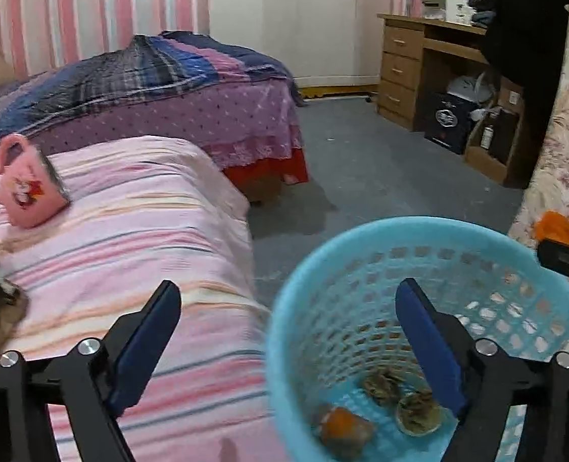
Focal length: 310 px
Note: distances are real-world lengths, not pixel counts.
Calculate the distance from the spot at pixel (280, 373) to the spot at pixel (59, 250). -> 21.4 cm
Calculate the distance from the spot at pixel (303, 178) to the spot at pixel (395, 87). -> 125.6 cm
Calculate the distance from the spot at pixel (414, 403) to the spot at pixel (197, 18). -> 285.4 cm
